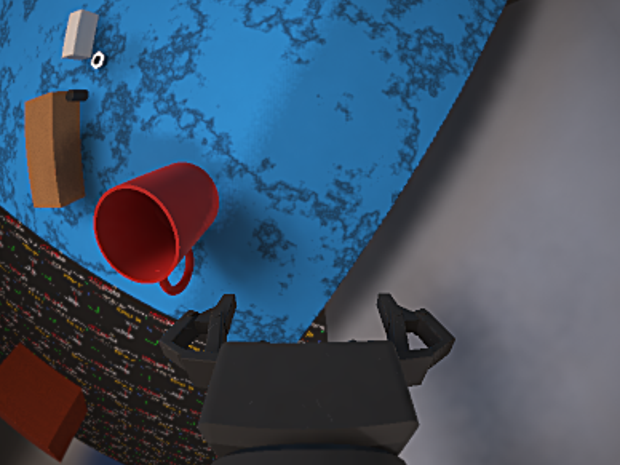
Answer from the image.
how far apart the cap at pixel column 77, row 95 and pixel column 135, row 182
Give it in inches. Answer in JSON.
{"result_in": 7.6}
Is pixel column 424, row 206 nearer the camera than the nut at pixel column 96, row 59, or is it the reverse? Answer in JSON.
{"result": "nut at pixel column 96, row 59"}
What is the distance between the camera and the mug at pixel column 147, row 227 (inches)? Answer in JSON.
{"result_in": 10.8}
From where this photo was taken, how far away is the box at pixel column 53, row 151 (inches)? Answer in JSON.
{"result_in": 8.4}
Distance from camera: which is greater, pixel column 135, row 182 or pixel column 229, row 253? Answer in JSON.
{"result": "pixel column 229, row 253"}
What depth does the camera see the block at pixel column 80, row 35 at (inches)? Answer in JSON.
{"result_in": 7.3}
What's the camera's distance to the cap at pixel column 77, row 95 (inches)? Answer in JSON.
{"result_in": 8.6}
